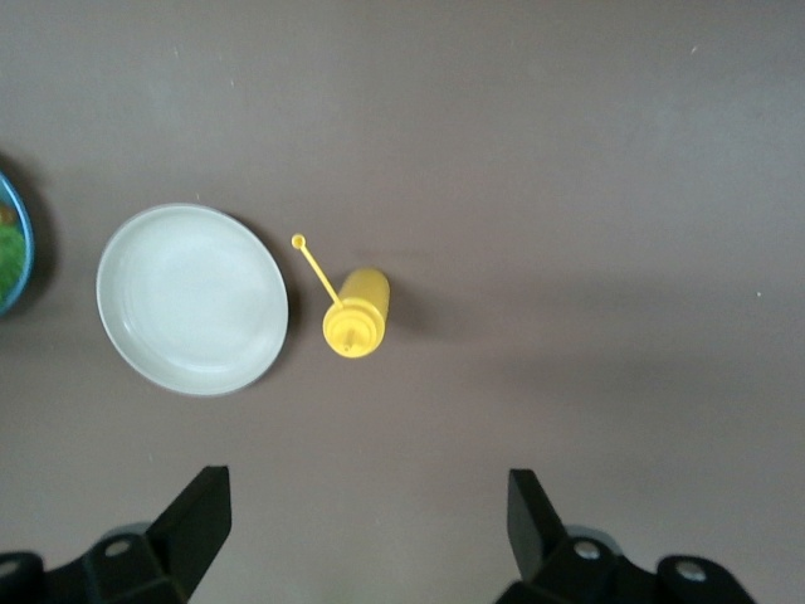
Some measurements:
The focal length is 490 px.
- TCP approach offset of the yellow squeeze bottle @ (354, 326): 20.4 cm.
- end effector centering move for the yellow squeeze bottle @ (354, 326): Left by 2.6 cm, then up by 1.9 cm.
